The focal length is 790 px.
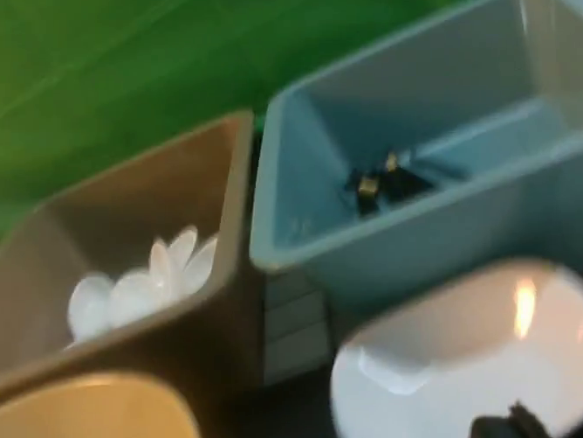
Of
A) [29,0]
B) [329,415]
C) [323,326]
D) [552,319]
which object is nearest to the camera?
[552,319]

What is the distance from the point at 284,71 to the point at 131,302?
23.1cm

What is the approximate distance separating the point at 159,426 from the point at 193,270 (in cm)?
22.5

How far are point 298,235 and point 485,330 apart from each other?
0.404 feet

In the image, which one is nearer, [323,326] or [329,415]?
[329,415]

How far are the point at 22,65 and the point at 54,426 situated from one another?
36.0 cm

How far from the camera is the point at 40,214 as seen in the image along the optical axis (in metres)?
0.662

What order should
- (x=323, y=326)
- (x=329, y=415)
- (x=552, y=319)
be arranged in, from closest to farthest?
1. (x=552, y=319)
2. (x=329, y=415)
3. (x=323, y=326)

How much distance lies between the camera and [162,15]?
0.633 meters

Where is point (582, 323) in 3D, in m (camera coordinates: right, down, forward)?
(0.123, 0.045, 0.334)

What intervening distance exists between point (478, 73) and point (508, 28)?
3.8 cm

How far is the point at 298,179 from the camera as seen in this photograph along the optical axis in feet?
1.686

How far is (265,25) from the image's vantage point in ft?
2.094

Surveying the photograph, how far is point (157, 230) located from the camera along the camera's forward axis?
67.6 centimetres

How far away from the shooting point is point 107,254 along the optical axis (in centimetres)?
68.6

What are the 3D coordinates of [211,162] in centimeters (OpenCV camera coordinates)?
(-6.5, -4.6, 65.3)

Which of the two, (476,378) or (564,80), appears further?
(564,80)

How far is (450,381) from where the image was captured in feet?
1.235

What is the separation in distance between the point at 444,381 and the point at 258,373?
12.7cm

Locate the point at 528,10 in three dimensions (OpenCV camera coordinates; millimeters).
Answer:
(173, -152, 591)

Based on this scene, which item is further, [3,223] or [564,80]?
[3,223]

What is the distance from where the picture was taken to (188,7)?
24.82 inches

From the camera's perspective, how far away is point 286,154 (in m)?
0.523
